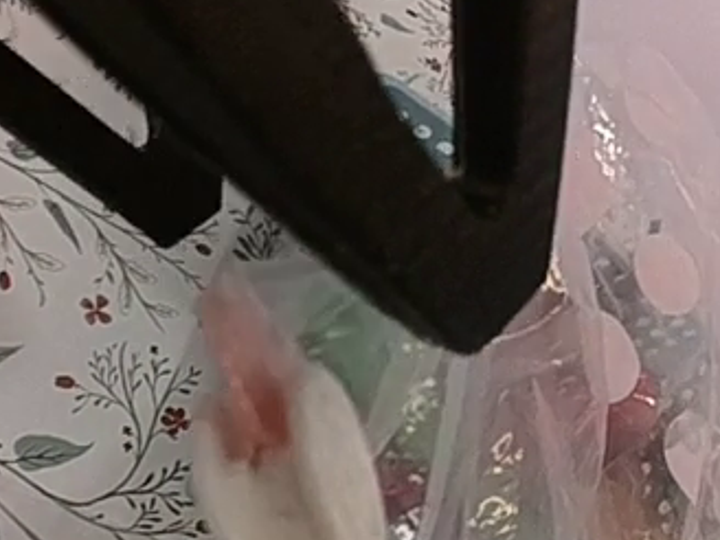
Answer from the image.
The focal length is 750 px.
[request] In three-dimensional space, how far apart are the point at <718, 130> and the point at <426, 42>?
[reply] 25 centimeters
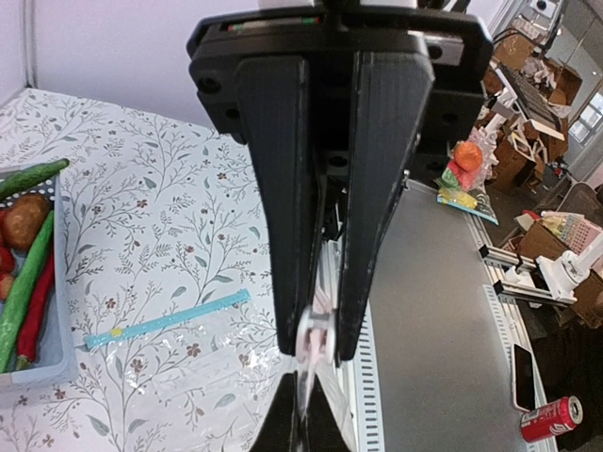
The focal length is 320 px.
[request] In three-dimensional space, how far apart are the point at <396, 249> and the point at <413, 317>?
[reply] 15 centimeters
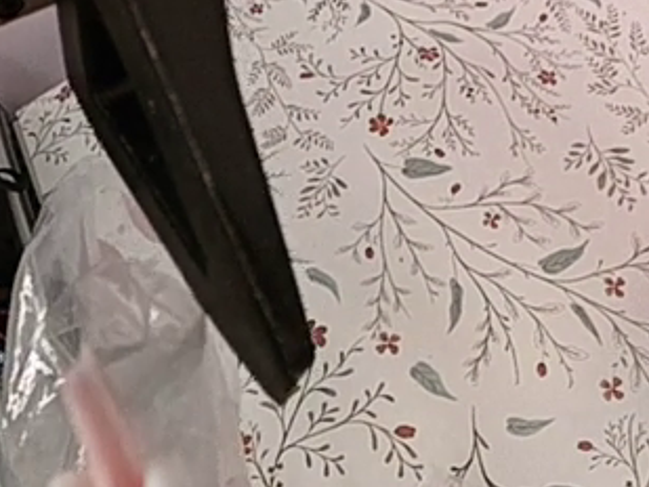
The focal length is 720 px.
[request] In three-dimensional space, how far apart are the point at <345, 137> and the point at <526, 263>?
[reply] 16 centimeters
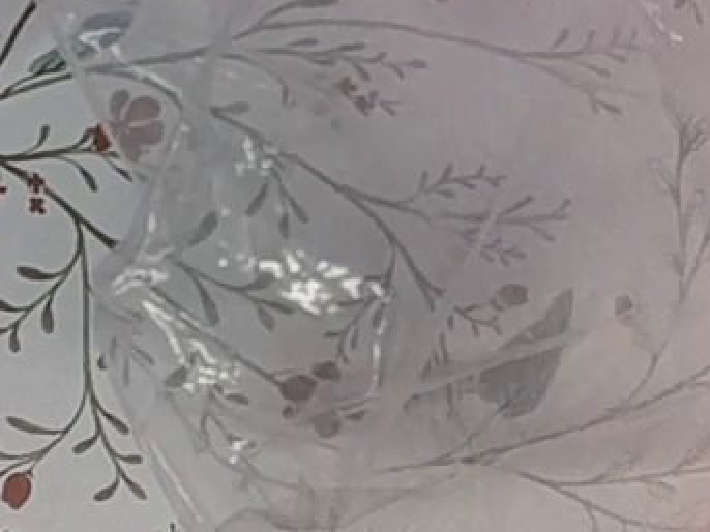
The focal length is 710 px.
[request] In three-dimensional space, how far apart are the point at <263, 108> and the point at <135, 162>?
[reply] 3 centimeters
